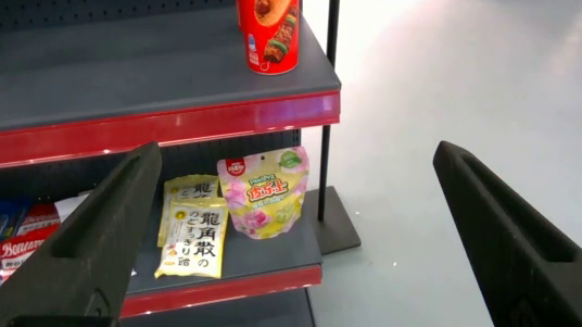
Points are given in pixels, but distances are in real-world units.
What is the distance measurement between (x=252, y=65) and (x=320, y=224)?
1.09 metres

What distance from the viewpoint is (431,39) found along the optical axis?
2465 millimetres

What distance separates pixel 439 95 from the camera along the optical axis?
2095 millimetres

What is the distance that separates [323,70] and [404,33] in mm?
2308

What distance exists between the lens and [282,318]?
3.700 ft

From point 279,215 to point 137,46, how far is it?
434mm

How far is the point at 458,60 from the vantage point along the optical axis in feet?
7.62

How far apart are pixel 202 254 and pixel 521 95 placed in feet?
6.95

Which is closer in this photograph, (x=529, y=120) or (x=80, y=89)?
(x=80, y=89)

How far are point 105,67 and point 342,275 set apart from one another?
1.13m

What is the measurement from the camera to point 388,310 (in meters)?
1.28

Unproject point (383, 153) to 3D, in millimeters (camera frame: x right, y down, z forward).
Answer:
(448, -47, 1783)

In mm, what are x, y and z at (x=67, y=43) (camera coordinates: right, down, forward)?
(-352, -188, 537)

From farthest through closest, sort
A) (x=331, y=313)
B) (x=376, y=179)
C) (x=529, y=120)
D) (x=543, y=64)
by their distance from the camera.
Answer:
(x=543, y=64), (x=529, y=120), (x=376, y=179), (x=331, y=313)

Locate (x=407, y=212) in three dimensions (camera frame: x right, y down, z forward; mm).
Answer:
(493, 210, 1557)

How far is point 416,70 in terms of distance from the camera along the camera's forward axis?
7.361 feet

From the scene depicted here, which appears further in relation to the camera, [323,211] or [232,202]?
[323,211]

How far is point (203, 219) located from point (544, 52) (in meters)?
2.57

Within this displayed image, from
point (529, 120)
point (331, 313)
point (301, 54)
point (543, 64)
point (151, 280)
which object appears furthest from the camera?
point (543, 64)

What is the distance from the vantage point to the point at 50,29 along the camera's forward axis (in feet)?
1.90

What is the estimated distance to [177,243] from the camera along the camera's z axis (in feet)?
2.46

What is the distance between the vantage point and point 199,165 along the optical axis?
88.4 centimetres

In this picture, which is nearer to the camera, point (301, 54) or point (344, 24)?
point (301, 54)
